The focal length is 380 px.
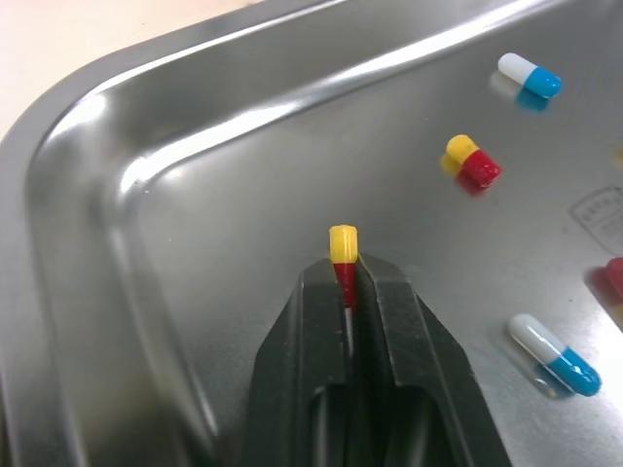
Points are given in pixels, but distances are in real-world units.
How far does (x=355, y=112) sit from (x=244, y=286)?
0.070 m

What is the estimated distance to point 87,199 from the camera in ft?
0.335

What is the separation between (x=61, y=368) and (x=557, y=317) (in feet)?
0.378

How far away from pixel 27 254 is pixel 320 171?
78mm

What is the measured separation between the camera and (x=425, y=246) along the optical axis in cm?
10.7

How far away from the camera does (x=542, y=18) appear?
0.152 m

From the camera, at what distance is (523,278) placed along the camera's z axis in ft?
0.337

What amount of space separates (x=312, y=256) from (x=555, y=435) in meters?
0.070

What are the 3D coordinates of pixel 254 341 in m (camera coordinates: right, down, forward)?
(-0.014, 0.026, 0.095)

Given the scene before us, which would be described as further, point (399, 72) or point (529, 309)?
point (399, 72)

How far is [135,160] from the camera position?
114 millimetres

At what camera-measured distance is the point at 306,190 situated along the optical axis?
116 millimetres

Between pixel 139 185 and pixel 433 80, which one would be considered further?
pixel 433 80

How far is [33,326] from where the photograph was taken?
78 mm

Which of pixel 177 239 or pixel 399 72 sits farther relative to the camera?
pixel 399 72

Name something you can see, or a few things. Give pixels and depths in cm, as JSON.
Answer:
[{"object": "red-yellow capsule", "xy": [343, 248], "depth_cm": 10.2}]

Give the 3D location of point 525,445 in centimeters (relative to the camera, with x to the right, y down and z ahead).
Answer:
(4.7, 4.7, 8.4)

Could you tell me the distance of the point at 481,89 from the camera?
5.30 inches
